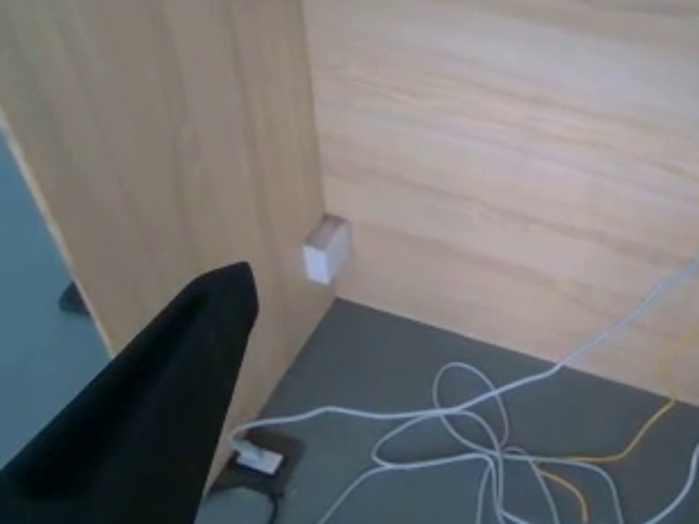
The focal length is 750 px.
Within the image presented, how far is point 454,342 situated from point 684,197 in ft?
1.667

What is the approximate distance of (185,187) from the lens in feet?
2.943

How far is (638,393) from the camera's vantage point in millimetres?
1235

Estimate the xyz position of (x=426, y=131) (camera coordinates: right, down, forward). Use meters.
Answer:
(0.111, -0.183, 1.074)

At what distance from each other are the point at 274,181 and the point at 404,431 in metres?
0.457

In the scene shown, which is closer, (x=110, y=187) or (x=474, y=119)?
(x=110, y=187)

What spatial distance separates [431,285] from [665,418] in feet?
1.505

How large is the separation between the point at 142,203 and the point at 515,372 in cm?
71.6

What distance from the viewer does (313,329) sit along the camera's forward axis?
1.377m

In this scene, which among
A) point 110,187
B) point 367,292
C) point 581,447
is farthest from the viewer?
point 367,292

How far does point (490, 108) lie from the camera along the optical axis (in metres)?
1.006

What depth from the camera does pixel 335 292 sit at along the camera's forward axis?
55.59 inches

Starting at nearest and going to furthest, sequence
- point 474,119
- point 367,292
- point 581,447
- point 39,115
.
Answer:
point 39,115 < point 474,119 < point 581,447 < point 367,292

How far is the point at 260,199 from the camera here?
41.73 inches

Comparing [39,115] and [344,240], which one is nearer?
[39,115]

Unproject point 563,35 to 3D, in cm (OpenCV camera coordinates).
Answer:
(25.7, -27.2, 89.4)

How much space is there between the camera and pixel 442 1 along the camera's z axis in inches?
36.80

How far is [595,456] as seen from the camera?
116.6 cm

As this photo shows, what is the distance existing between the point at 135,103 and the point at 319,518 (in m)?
0.675

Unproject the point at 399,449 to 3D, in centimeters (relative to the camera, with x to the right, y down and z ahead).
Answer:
(8.2, 30.4, 121.1)

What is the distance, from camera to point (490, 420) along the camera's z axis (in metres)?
1.227

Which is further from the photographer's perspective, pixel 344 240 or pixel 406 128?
pixel 344 240

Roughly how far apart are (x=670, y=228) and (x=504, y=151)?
0.258 m
